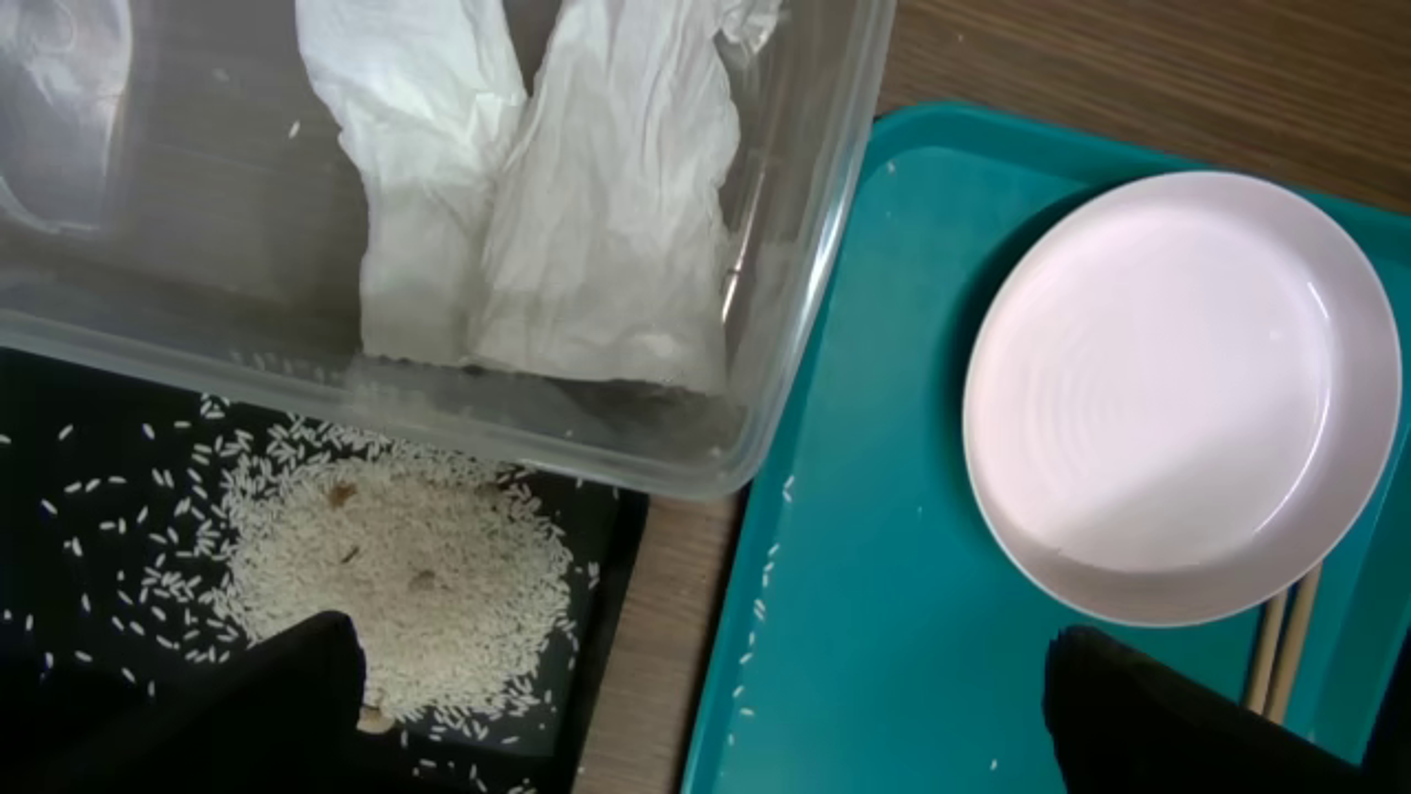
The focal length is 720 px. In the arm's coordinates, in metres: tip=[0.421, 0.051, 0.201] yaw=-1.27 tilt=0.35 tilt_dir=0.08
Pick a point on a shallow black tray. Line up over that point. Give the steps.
Shallow black tray: at (56, 395)
Where the gripper would land: (674, 479)
Error right in the image ≈ -0.239 m
Error up in the image ≈ 0.012 m
Image right, in the arm's axes = (cos(yaw), sin(yaw)) = (cos(-1.27), sin(-1.27)) = (0.296, -0.955)
Image up, in the arm's axes = (-sin(yaw), cos(yaw)) = (0.955, 0.296)
Move = error right * image right + error up * image up = -0.239 * (0.296, -0.955) + 0.012 * (0.955, 0.296) = (-0.059, 0.232) m
Goal = tip + move = (0.421, 0.051) + (-0.059, 0.232) = (0.362, 0.283) m
Distance to move = sqrt((-0.059)^2 + 0.232^2) = 0.239 m
Lined up before the move (within 0.02 m)? 0.239 >= 0.02, so no
